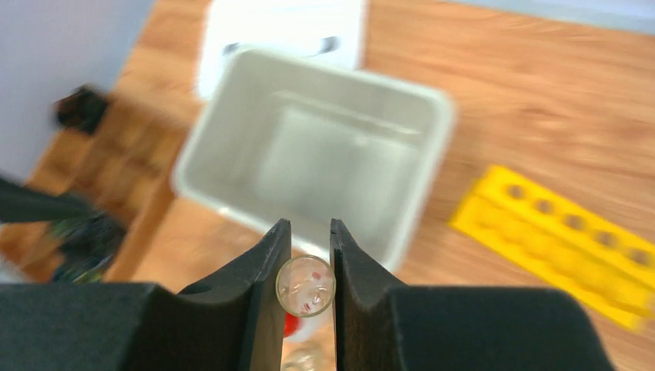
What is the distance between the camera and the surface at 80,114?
23.1 inches.
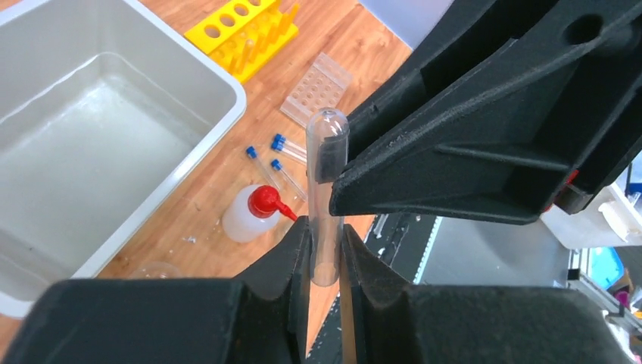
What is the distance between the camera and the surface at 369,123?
4.2 inches.
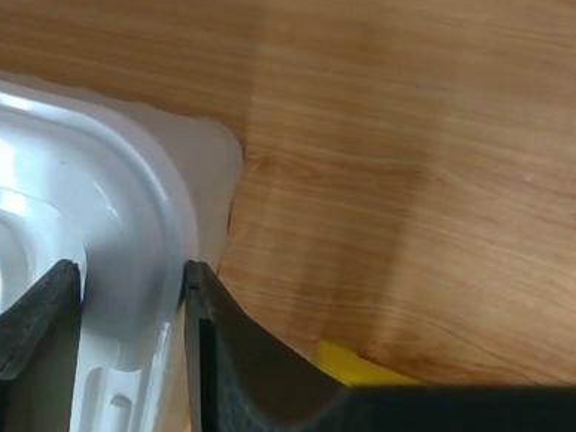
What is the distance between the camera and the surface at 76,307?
4.9 inches.
